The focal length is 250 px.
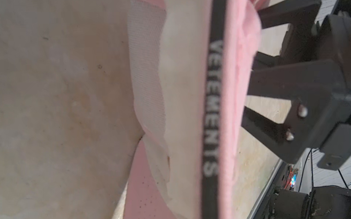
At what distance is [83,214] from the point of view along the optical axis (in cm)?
17.5

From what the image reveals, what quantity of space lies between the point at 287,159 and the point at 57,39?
157mm

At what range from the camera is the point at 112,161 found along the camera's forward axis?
19.3 cm

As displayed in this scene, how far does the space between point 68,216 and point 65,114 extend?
0.063 metres

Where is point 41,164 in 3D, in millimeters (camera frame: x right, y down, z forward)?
(-79, 32, 157)

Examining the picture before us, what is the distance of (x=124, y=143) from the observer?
0.201m

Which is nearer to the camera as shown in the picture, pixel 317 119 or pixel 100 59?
pixel 317 119

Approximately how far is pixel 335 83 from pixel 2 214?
0.609 ft

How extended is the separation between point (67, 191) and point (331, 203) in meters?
0.370

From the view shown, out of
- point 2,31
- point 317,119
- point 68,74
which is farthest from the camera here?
point 68,74

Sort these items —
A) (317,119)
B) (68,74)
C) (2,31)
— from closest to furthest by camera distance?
(317,119) → (2,31) → (68,74)

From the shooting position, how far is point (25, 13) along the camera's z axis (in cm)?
15.6

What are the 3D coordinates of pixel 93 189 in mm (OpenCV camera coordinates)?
(-57, 56, 181)

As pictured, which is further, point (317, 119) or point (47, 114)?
point (47, 114)

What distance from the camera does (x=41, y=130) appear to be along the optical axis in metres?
0.158

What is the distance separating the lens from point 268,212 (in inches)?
15.92

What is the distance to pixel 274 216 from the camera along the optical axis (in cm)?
40.5

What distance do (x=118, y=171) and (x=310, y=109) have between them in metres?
0.144

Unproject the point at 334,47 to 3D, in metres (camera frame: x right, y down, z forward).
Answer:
(0.088, -0.031, 0.132)

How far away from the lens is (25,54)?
15.4cm

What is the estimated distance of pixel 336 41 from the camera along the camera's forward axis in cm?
13.3

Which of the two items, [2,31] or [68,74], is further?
[68,74]

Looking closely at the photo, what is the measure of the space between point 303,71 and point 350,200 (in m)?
0.330
